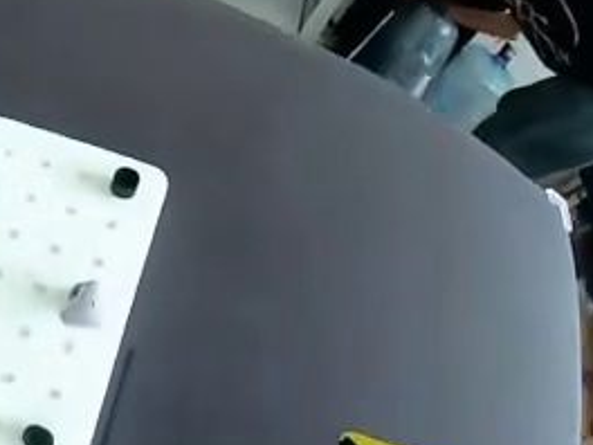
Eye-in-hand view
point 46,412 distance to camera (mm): 156
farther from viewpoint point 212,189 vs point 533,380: point 533,380
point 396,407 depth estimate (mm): 242
